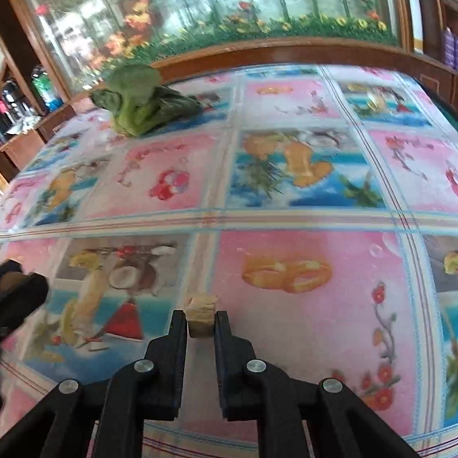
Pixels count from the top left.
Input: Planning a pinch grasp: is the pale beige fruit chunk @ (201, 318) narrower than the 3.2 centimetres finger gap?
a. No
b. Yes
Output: b.
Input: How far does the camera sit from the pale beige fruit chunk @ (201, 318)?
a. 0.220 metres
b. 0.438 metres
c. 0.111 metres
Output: c.
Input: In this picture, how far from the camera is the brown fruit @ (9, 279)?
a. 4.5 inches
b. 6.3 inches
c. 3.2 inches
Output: a.
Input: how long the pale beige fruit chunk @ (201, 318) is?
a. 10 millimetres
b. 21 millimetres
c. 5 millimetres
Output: b.
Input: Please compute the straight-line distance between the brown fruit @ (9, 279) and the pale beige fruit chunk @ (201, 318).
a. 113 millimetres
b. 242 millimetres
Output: a.
